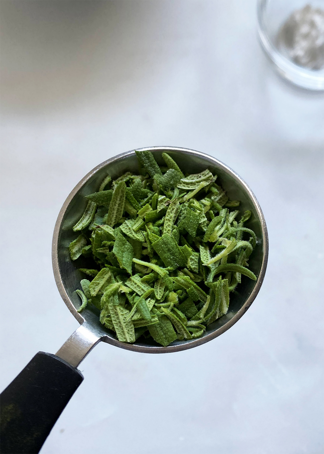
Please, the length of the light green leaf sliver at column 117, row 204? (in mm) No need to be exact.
Probably 11 millimeters.
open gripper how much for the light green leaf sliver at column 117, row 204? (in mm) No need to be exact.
That'd be about 3 millimeters.
